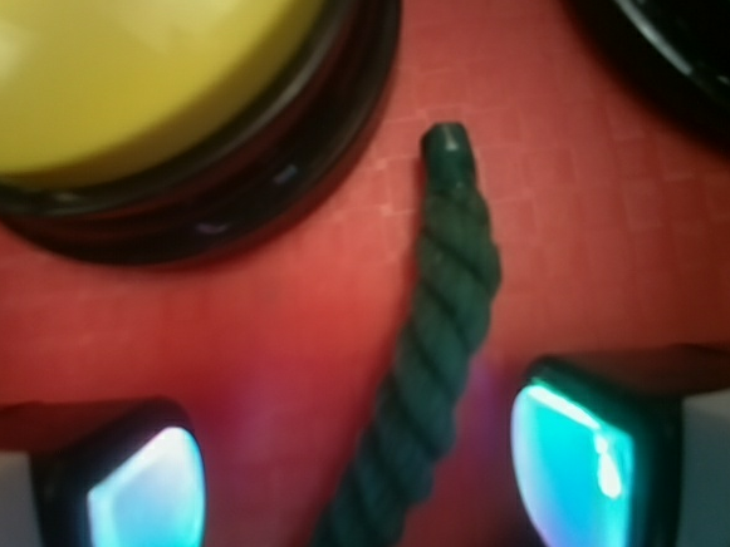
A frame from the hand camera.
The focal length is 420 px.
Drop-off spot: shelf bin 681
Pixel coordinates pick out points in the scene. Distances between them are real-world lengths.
Prompt: Say how far the spot at pixel (x=10, y=324) is from the spot at pixel (x=589, y=308). Answer in a sentence.
Response: In the real scene, the spot at pixel (x=10, y=324) and the spot at pixel (x=589, y=308) are separated by 123 mm, point to point.

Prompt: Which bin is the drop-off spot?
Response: Shelf bin 681

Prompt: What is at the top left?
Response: It is a round object with a yellow top and a glossy black base.

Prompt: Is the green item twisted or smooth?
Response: Twisted

Prompt: What distance separates the spot at pixel (x=589, y=308) from the camera? Answer in a sentence.
Response: From the lens, the spot at pixel (x=589, y=308) is about 85 mm away.

Prompt: From this vantage point, how far off is the point at (x=136, y=69)? Answer in a sentence.
Response: The camera sees the point at (x=136, y=69) at a depth of 50 mm.

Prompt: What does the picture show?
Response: A dark green twisted, rope-like item lies on a red textured surface, with a yellow-topped black round object nearby and two glossy gripper tips at the bottom.

